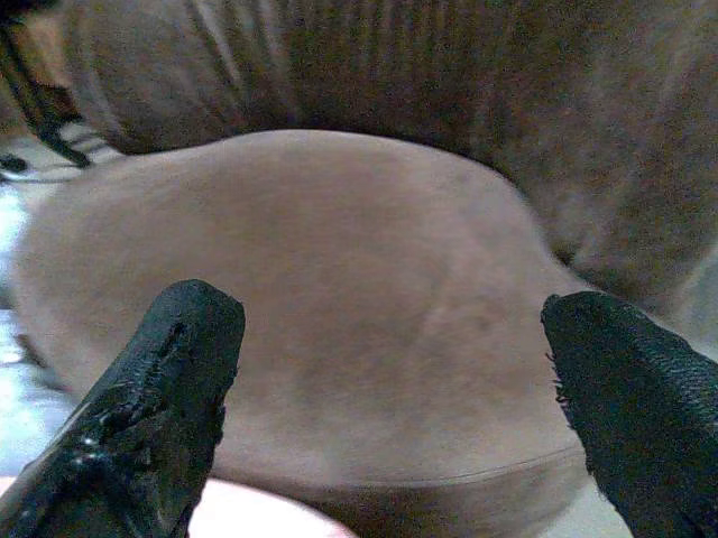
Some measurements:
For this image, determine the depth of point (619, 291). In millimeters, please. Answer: 396
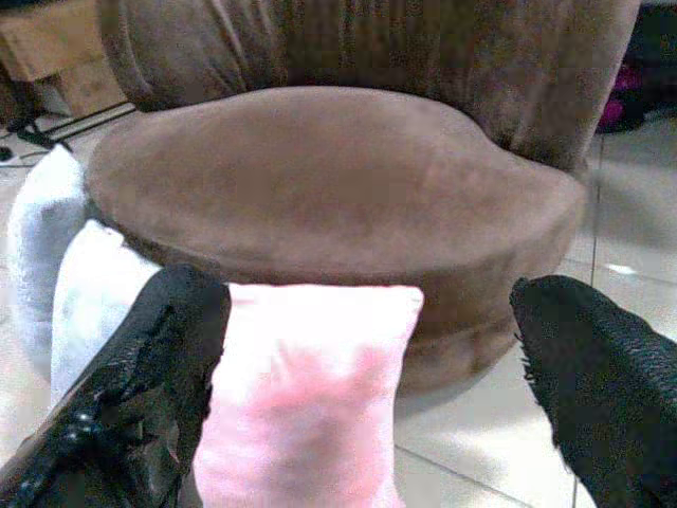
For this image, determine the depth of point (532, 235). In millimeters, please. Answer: 496
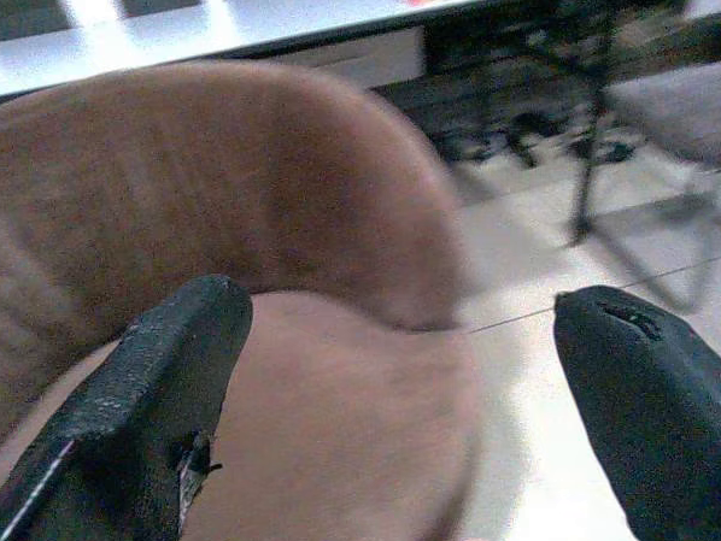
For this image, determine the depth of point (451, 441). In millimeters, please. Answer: 578
